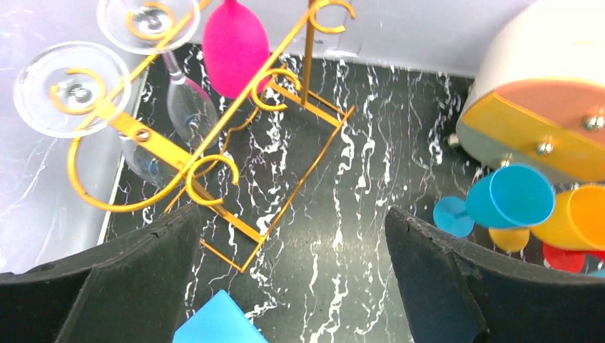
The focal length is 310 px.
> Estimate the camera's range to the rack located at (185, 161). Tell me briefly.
Looks like 201 mm.
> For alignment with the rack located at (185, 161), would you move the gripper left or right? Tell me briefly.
Hmm, left.
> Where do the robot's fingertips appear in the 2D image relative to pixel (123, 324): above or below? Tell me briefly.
The robot's fingertips appear above pixel (123, 324) in the 2D image.
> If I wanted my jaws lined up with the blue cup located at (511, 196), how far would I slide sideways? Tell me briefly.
Roughly 308 mm to the right.
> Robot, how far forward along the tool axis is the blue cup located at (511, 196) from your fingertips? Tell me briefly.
Estimated 173 mm.
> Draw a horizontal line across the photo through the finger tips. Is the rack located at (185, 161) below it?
No.
